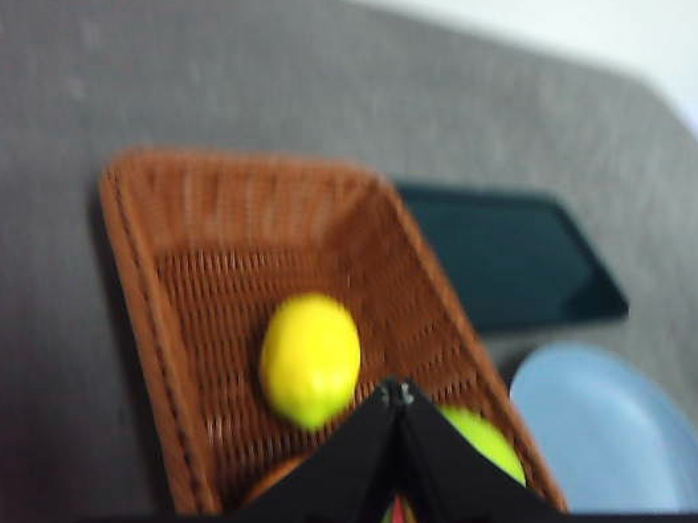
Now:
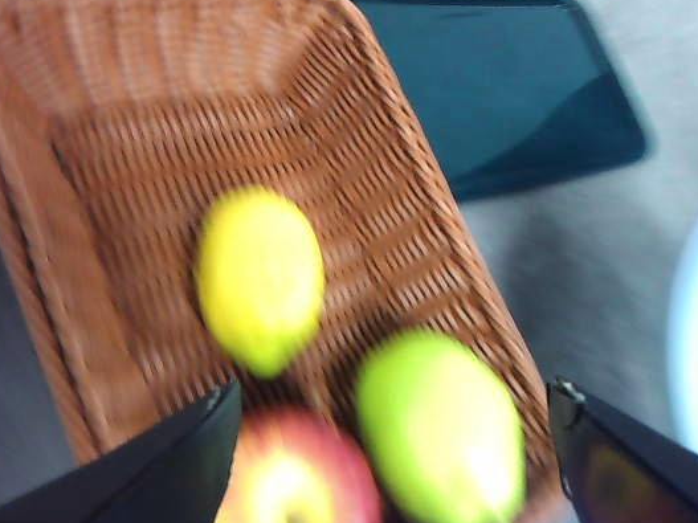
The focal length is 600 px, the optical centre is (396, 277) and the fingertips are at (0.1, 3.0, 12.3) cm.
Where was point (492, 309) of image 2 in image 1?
[501, 402]
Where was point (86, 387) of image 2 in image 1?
[185, 419]
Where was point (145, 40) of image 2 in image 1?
[235, 199]
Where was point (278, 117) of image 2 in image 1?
[326, 260]
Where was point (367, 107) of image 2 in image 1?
[397, 254]
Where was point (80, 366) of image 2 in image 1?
[181, 403]
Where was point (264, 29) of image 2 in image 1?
[320, 200]
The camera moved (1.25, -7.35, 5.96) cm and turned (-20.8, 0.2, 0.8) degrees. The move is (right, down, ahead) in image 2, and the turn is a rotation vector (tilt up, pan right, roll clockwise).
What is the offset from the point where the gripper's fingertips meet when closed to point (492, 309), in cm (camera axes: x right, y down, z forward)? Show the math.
Same point in image 1: (501, 402)
Lens distortion: small
With the camera's turn undone = (501, 402) rotated by (20.8, -0.2, -0.8) degrees = (498, 180)
Parallax in y = 180 - 309 = -129 px
Pixels from centre = 180 - 277 = -97 px
Depth = (focal length · move down - pixels from centre · move ahead) / parallax = (600 · (-7.35) - (-97) · 5.96) / (-129) = (-4410 - (-578.12)) / (-129) = -3831.88 / (-129) = 29.7 cm
Right of the camera = (x - centre x) · depth / focal length = (492 - 396) · 29.7 / 600 = 4.8 cm
Down from the camera = (y - centre y) · depth / focal length = (309 - 277) · 29.7 / 600 = 1.6 cm
From the fingertips = (right, down, depth) - fingertips = (4.8, 1.6, 29.7) - (0.1, 3.0, 12.3) = (4.7, -1.4, 17.4) cm
Between the fingers? no
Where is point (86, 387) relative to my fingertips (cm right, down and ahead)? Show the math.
Same point in image 1: (185, 419)
Lens distortion: small
With the camera's turn undone = (185, 419) rotated by (20.8, -0.2, -0.8) degrees = (187, 201)
Parallax in y = 201 - 387 = -186 px
Pixels from centre = 201 - 277 = -76 px
Depth = (focal length · move down - pixels from centre · move ahead) / parallax = (600 · (-7.35) - (-76) · 5.96) / (-186) = (-4410 - (-452.96)) / (-186) = -3957.04 / (-186) = 21.3 cm
Right of the camera = (x - centre x) · depth / focal length = (86 - 396) · 21.3 / 600 = -11.0 cm
Down from the camera = (y - centre y) · depth / focal length = (387 - 277) · 21.3 / 600 = 3.9 cm
From the fingertips = (right, down, depth) - fingertips = (-11.0, 3.9, 21.3) - (0.1, 3.0, 12.3) = (-11.1, 0.9, 9.0) cm
Between the fingers? no
